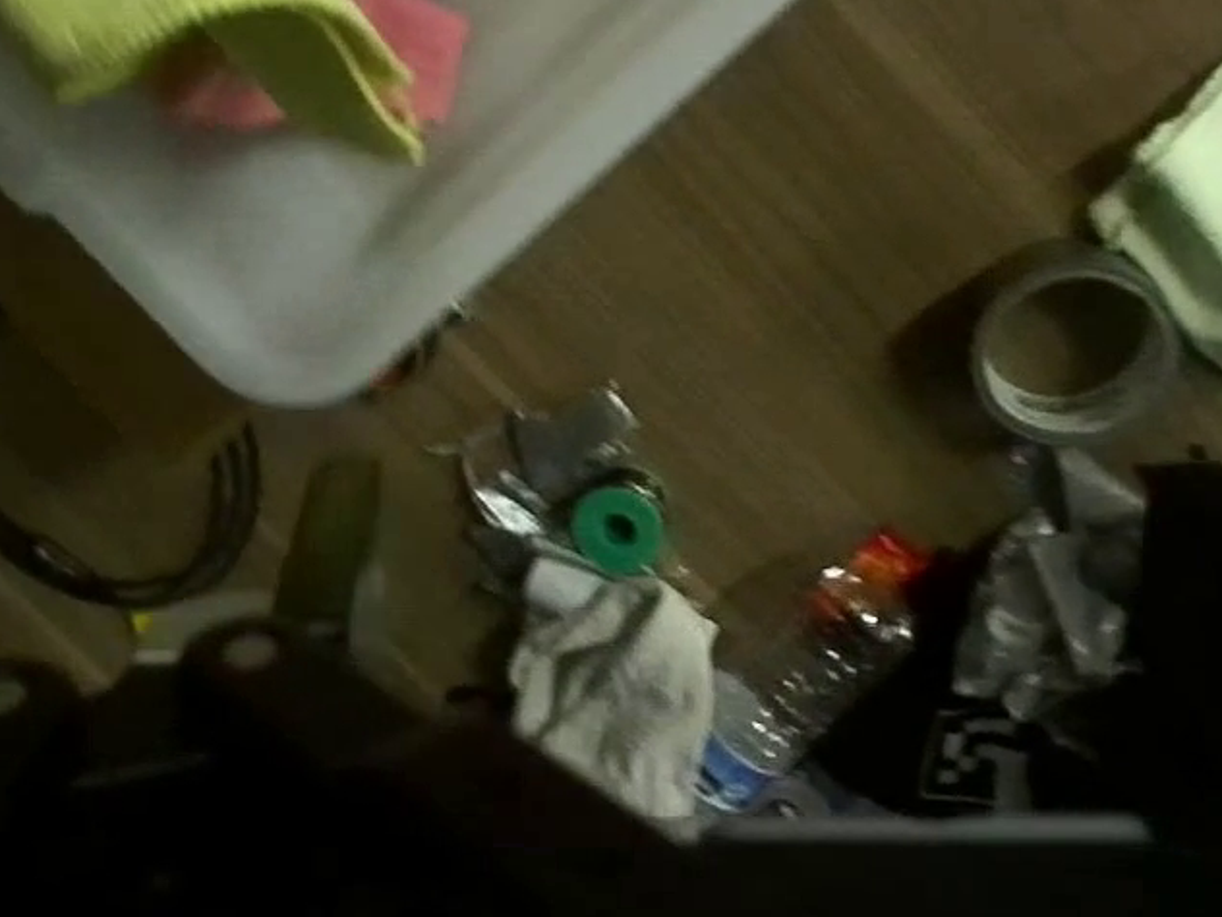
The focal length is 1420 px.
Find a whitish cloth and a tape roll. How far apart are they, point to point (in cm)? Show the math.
Whitish cloth: at (610, 660), depth: about 73.9 cm
Tape roll: at (1064, 418), depth: about 67.6 cm
Gap in the image plane: about 24.9 cm
Depth gap = 73.9 - 67.6 = 6.3 cm
Straight-line distance = sqrt(gap in the image plane^2 + depth gap^2) = sqrt(24.9^2 + 6.3^2) = 25.7 cm
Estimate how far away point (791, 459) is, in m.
0.740
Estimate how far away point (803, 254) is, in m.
0.704
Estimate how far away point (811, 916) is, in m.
0.081
